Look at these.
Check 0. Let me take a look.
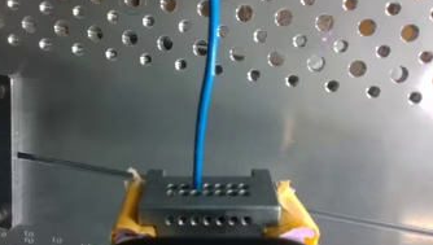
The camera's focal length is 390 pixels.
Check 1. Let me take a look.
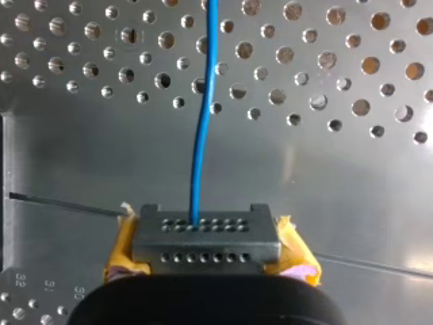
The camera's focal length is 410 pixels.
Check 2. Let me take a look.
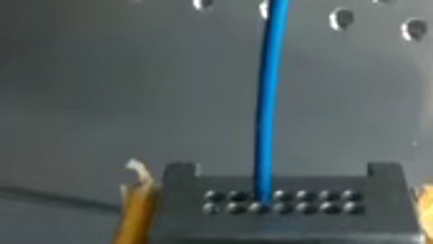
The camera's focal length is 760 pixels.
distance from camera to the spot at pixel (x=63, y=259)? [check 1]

Looks like 24.5 centimeters.

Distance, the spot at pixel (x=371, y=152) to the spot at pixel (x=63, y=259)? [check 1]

Straight line: 18.6 centimeters.

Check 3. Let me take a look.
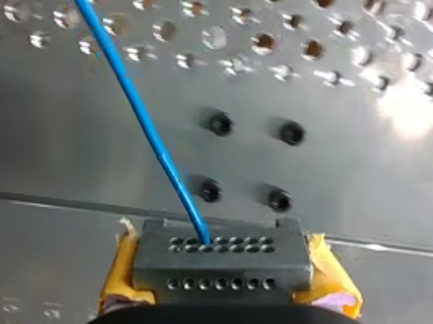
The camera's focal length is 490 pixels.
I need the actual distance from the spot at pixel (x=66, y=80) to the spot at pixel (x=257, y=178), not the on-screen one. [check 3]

Approximately 9.0 centimeters.

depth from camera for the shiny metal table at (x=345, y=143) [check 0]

I'd say 20.9 centimeters.

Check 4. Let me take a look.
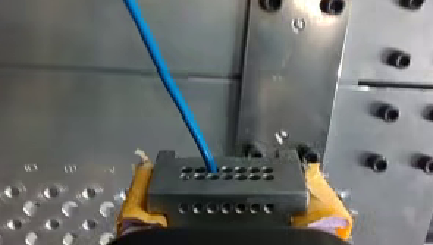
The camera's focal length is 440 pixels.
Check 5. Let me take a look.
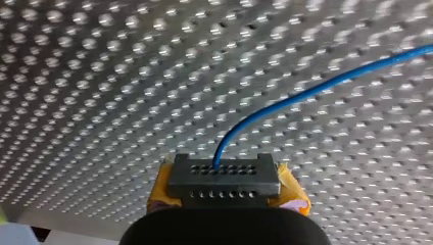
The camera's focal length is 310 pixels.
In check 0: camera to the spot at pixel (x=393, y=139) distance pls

It's about 20.5 centimeters away.

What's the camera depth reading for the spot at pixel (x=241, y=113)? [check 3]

I'd estimate 20.7 centimeters.

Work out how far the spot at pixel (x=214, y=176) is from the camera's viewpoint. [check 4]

Estimated at 11.8 centimeters.

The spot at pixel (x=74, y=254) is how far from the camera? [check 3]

Depth: 22.4 centimeters.

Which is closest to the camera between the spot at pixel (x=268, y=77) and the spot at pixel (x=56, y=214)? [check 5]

It looks like the spot at pixel (x=268, y=77) is nearer.

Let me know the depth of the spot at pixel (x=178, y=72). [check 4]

Looks like 22.4 centimeters.

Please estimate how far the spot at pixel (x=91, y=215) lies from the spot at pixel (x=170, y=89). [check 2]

roughly 4.9 centimeters

